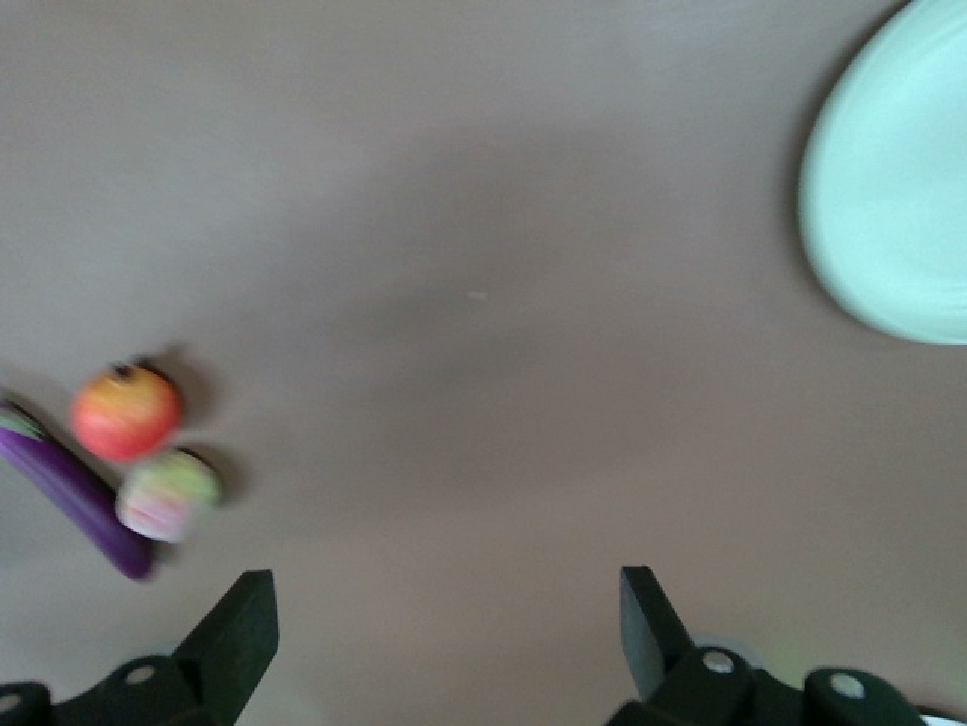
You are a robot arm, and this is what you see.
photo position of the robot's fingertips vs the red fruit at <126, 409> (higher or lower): Lower.
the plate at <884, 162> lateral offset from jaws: Right by 25.8 cm.
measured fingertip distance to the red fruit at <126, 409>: 41.2 cm.
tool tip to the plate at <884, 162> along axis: 21.2 cm.
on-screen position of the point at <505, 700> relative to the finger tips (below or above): Below.
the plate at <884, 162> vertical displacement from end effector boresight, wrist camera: Up by 16.1 cm.
